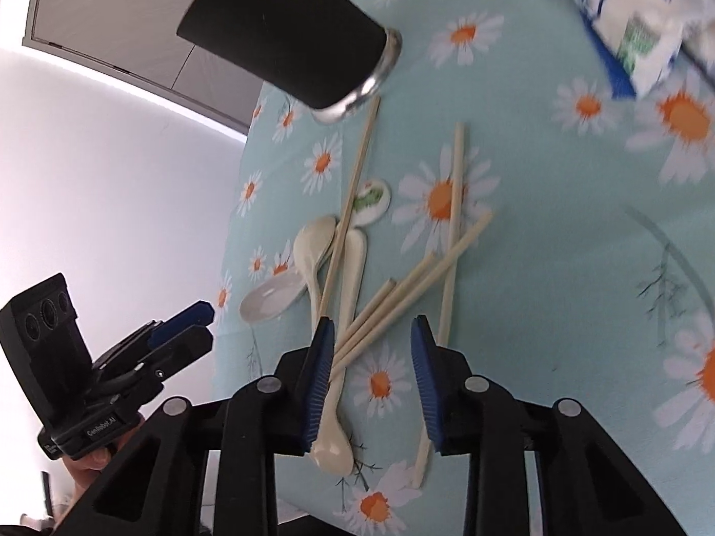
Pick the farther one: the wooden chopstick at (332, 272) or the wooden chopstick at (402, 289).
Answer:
The wooden chopstick at (332, 272) is more distant.
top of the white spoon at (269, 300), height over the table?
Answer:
Its top is 30 mm up.
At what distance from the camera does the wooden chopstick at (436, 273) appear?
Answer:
The wooden chopstick at (436, 273) sits about 153 mm away.
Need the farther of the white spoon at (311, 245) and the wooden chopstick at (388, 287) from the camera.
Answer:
The white spoon is more distant.
